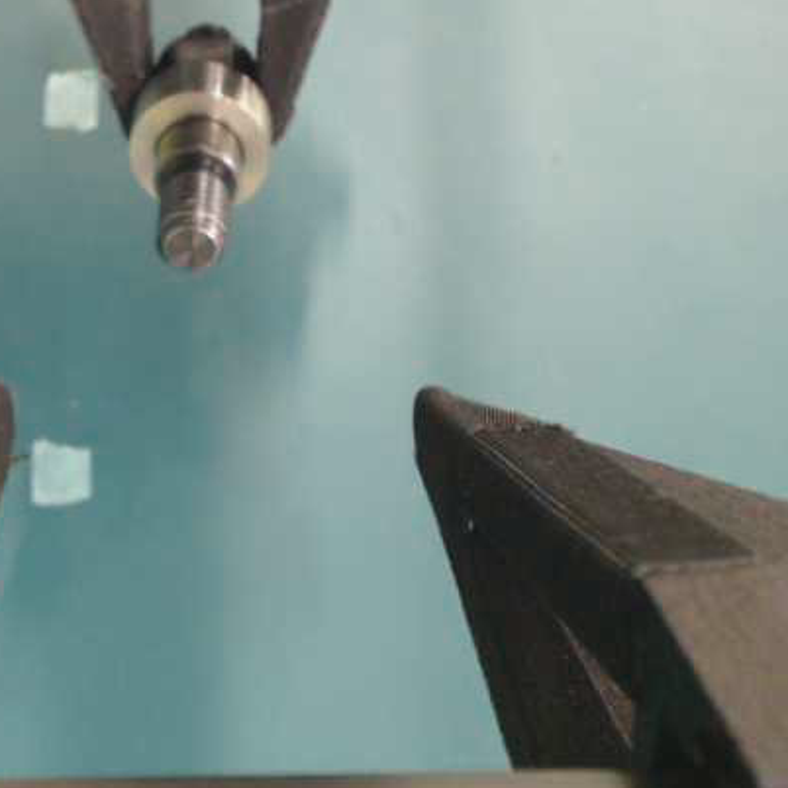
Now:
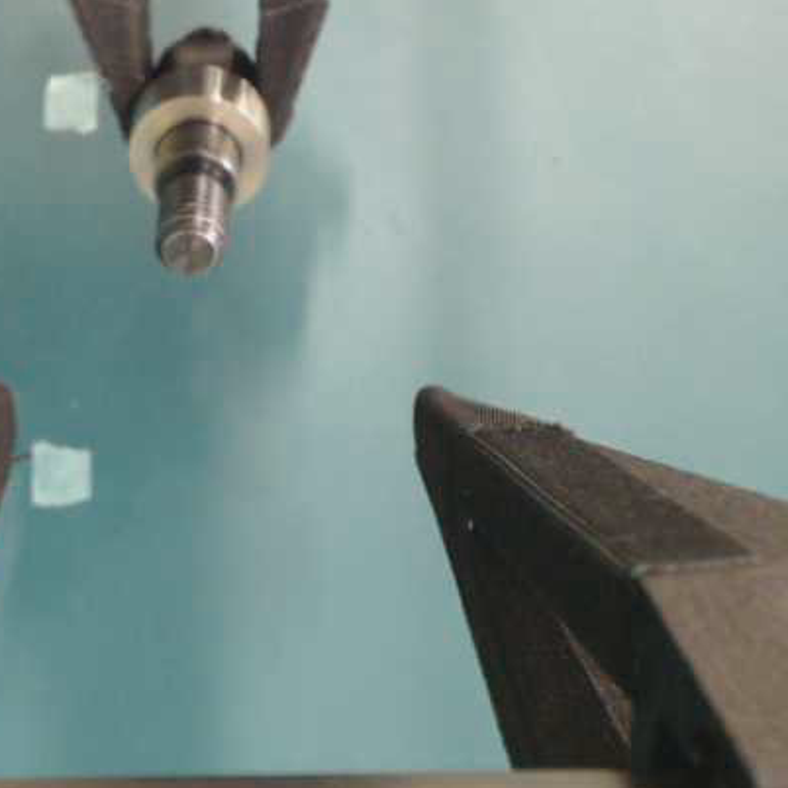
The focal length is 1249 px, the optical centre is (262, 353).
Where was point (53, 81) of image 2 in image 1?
[53, 79]
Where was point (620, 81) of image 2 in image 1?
[621, 80]
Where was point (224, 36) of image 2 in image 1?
[225, 33]
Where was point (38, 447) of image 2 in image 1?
[37, 447]
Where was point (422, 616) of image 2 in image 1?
[421, 616]
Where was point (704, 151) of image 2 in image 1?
[705, 151]
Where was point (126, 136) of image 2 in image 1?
[127, 133]
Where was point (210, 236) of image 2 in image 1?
[211, 232]
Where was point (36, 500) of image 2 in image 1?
[35, 500]
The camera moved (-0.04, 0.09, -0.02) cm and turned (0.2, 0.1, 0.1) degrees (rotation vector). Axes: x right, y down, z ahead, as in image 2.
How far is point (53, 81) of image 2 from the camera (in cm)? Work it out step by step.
In image 1: (53, 79)
Lens distortion: small
Corrected for the turn = (53, 79) rotated by (-0.2, -0.1, -0.1) degrees = (50, 84)
Shift in x = 50 − 53 = -3 px, too small to triangulate
Depth by eye ≈ 29.1 cm
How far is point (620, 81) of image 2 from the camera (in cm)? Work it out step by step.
In image 1: (621, 80)
Lens distortion: small
Corrected for the turn = (621, 80) rotated by (-0.2, -0.1, -0.1) degrees = (618, 84)
Shift in y = 84 − 81 = 3 px, too small to triangulate
Depth by eye ≈ 31.0 cm
